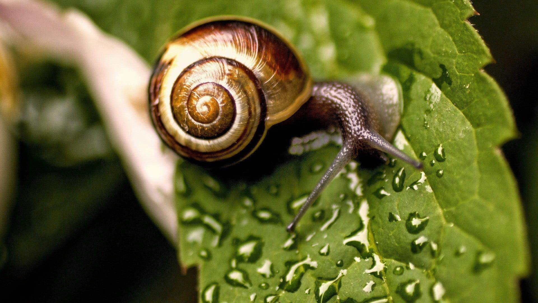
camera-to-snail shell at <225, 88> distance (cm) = 7.0
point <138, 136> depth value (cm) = 7.9
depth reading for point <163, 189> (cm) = 7.6
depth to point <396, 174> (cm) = 6.6
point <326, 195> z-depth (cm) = 6.9
